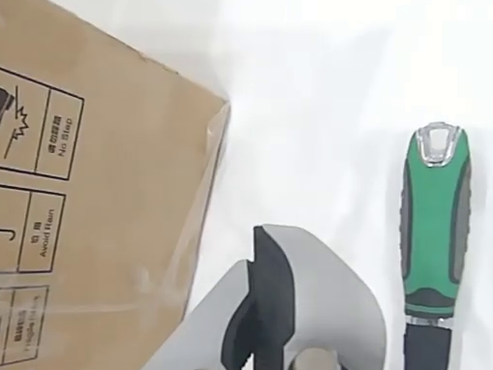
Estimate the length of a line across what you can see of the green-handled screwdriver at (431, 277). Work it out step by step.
Physical size ≈ 2.5 cm
Edges: (401, 276), (461, 279)
Apparent size = √((461 - 401)² + (279 - 276)²) = 60 px
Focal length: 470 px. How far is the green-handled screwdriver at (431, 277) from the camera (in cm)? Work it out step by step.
Depth = focal length · physical size / apparent size = 470 · 2.5 / 60 = 19.6 cm
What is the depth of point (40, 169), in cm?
17.8
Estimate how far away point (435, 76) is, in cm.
22.6
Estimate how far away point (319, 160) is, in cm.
25.2
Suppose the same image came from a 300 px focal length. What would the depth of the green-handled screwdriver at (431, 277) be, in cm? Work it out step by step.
Depth = focal length · physical size / apparent size = 300 · 2.5 / 60 = 12.5 cm
